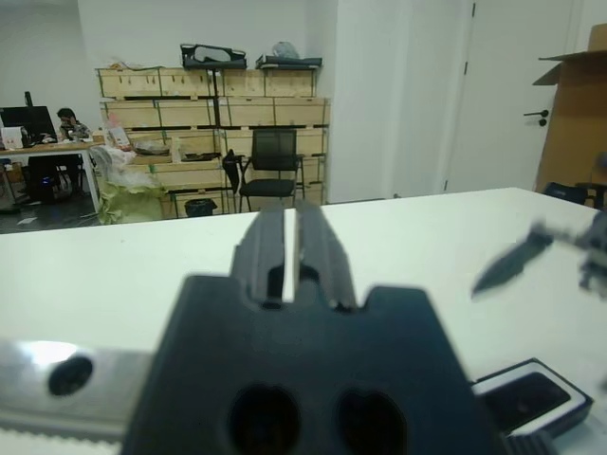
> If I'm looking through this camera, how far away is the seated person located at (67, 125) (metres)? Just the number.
2.97
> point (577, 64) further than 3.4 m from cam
nope
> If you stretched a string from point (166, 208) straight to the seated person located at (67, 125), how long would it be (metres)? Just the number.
1.61
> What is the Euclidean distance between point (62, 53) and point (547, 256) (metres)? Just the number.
4.26
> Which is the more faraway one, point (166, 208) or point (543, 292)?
point (166, 208)
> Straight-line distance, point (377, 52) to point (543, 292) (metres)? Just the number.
2.78
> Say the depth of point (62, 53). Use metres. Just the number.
2.95
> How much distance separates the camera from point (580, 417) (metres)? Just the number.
0.19
